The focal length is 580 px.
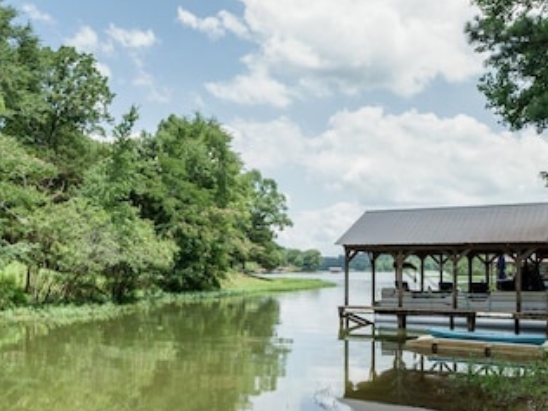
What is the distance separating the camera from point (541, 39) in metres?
7.71

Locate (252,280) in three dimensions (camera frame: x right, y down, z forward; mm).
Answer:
(-2065, 6890, 52777)

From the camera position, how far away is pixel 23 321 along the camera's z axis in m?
19.9

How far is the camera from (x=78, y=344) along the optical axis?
613 inches

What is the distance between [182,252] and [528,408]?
92.4 ft

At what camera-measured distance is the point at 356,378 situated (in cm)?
1212

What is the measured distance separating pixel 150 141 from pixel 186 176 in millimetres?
4113

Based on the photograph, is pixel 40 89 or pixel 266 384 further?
pixel 40 89

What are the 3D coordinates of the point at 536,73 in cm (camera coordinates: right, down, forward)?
(337, -167, 809)

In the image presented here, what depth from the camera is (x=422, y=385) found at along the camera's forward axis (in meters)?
11.5

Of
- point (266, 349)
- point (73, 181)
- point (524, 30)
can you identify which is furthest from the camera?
point (73, 181)

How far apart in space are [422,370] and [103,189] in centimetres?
1818

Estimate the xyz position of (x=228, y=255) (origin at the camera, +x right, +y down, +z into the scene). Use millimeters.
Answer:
(-3457, 3775, 42636)

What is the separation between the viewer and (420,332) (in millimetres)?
19966

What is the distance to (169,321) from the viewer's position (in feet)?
72.2

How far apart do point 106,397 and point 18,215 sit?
14.5 metres

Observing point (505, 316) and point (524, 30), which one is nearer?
point (524, 30)

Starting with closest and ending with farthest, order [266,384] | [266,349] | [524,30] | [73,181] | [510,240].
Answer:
[524,30] → [266,384] → [266,349] → [510,240] → [73,181]

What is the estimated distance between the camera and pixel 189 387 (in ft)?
35.6

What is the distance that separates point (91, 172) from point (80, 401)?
62.6 ft

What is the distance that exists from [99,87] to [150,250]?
32.2ft

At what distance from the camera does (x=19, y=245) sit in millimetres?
20238

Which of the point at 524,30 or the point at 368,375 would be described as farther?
the point at 368,375
